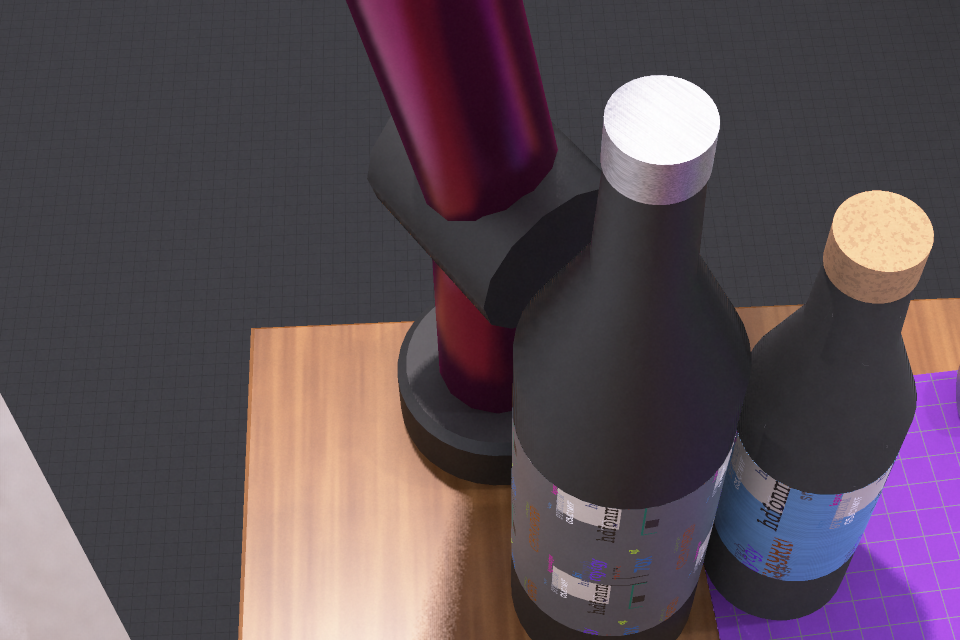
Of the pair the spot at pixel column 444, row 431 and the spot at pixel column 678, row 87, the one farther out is the spot at pixel column 444, row 431.
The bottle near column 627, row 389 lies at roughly forty-eight centimetres from the camera.
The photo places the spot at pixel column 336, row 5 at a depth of two hundred thirteen centimetres.
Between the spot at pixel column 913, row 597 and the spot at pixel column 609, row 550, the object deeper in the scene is the spot at pixel column 913, row 597.
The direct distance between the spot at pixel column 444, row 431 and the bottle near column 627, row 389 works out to twenty centimetres.
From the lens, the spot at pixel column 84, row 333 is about one hundred eighty-six centimetres away.
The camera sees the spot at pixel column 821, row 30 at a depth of two hundred ten centimetres.
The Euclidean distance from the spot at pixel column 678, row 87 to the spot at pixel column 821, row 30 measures one hundred seventy-six centimetres.
